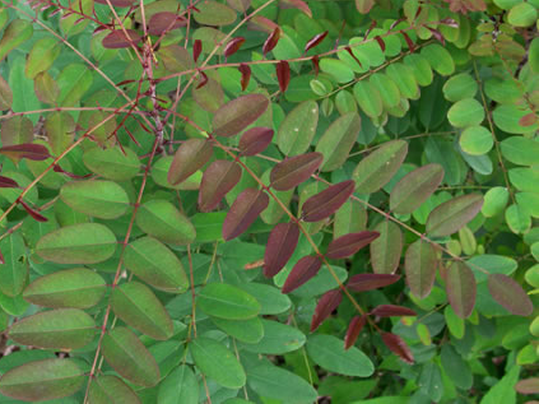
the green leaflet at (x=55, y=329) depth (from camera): 36.2 centimeters.
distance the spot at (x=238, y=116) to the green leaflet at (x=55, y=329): 12.7 centimeters.
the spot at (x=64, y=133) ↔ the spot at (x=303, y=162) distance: 12.3 centimeters.
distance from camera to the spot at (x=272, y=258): 35.6 centimeters.
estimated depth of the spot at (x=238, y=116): 38.0 centimeters.
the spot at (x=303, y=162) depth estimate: 36.7 centimeters.
